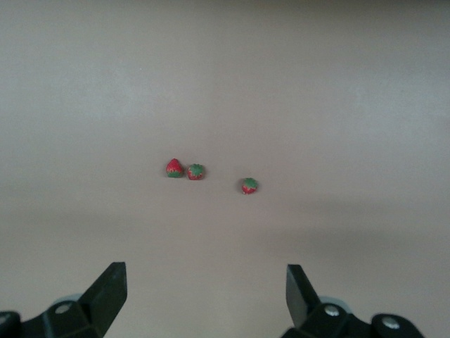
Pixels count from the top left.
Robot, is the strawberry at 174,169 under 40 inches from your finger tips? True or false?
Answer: true
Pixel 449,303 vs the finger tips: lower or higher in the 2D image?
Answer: lower
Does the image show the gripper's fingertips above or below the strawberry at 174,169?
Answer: below
